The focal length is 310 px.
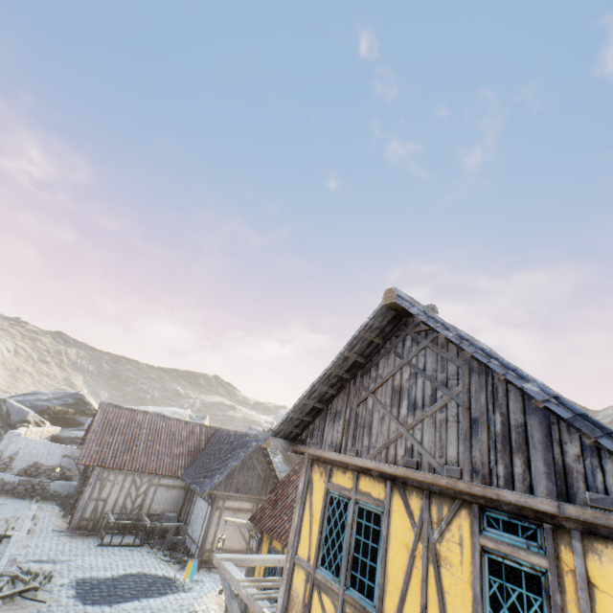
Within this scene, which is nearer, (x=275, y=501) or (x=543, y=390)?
(x=543, y=390)

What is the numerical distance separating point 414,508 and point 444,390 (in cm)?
186

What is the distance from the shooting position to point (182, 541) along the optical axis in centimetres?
1566

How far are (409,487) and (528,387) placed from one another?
105 inches

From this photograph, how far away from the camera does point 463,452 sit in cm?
419

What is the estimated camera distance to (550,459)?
3436 millimetres

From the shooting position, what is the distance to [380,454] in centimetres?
527

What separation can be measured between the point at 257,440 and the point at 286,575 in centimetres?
1157

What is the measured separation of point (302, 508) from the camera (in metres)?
6.55

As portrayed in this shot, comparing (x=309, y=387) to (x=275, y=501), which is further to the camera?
(x=275, y=501)

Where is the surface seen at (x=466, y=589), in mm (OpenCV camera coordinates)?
(1990, 3512, 3803)

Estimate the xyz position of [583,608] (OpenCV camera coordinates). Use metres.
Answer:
(2.71, 2.95, 2.99)

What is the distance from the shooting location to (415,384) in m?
5.27

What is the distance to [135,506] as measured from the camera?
16828mm

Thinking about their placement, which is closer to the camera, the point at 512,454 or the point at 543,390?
the point at 543,390

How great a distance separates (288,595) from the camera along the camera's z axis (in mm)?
5938

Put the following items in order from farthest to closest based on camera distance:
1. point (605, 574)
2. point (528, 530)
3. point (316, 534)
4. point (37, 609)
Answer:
point (37, 609)
point (316, 534)
point (528, 530)
point (605, 574)

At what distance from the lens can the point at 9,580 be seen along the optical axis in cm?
1008

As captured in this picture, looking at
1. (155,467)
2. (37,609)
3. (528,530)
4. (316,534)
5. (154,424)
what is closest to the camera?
(528,530)

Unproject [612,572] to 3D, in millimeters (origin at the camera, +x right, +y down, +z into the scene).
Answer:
(2960, 2571, 2965)

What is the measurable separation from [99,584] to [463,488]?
47.4 feet

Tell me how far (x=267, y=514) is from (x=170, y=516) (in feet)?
26.8

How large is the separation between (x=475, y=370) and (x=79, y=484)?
71.9ft
